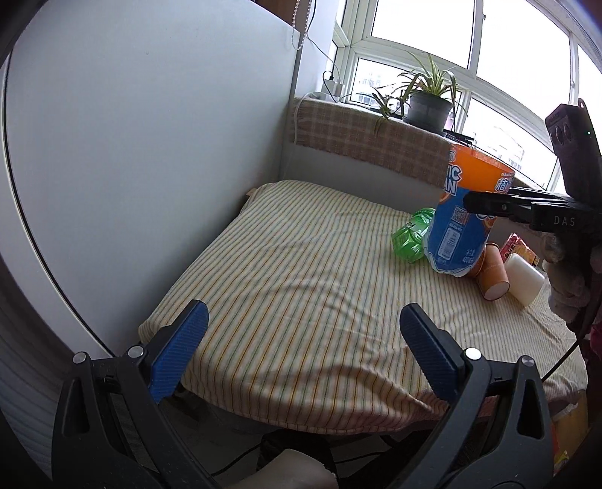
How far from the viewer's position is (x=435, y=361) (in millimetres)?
67

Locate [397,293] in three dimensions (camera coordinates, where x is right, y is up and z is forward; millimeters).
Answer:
(129, -74, 288)

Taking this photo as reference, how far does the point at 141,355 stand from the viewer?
6.0 centimetres

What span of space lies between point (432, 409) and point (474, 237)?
181 millimetres

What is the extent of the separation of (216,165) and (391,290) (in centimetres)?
34.5

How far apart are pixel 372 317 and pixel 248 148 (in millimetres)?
396

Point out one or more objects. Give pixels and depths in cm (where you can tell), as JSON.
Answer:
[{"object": "white cup", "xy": [524, 278]}, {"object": "red packet", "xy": [521, 246]}, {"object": "potted plant", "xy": [429, 101], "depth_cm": 50.3}, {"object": "green bottle", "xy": [412, 235], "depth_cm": 32.7}, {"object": "striped tablecloth", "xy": [301, 271], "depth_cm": 29.4}]

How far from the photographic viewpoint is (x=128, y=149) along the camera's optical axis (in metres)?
0.192

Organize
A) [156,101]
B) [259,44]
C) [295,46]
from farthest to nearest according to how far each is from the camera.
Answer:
[295,46], [259,44], [156,101]

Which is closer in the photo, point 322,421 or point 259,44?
point 322,421

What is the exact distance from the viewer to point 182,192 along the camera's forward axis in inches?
12.26

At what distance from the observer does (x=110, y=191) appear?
0.619 ft

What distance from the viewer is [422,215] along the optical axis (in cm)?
36.9

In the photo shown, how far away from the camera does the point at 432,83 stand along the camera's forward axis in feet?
1.582

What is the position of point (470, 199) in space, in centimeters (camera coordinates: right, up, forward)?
(13.9, 3.2, 15.1)

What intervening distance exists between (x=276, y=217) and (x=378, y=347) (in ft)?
0.854

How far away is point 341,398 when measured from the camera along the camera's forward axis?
16.9 centimetres

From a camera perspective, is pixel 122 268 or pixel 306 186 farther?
pixel 306 186
